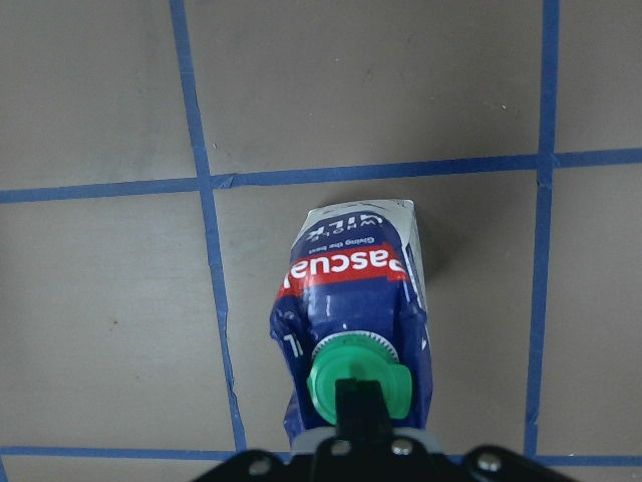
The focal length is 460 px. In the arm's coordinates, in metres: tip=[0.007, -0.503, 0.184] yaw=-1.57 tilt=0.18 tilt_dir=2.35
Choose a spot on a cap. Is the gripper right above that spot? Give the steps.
Cap: pixel (357, 377)
Spot straight below the gripper: (373, 264)
Gap right in the image ≈ 0.000 m
Gap up in the image ≈ 0.015 m (measured in the arm's xy plane; from this camera angle, the point appears below the landing spot)
Image right, in the arm's axes = (cos(yaw), sin(yaw)) = (cos(-1.57), sin(-1.57)) = (0.001, -1.000)
Image up, in the arm's axes = (-sin(yaw), cos(yaw)) = (1.000, 0.001)
Move = gap right · image right + gap up · image up = 0.000 · (0.001, -1.000) + 0.015 · (1.000, 0.001) = (0.015, 0.000) m
Target = tip + move = (0.007, -0.503) + (0.015, 0.000) = (0.022, -0.503) m
Length of the move = √(0.015² + 0.000²) = 0.015 m
Lined up (within 0.02 m)? 0.015 < 0.02, so yes
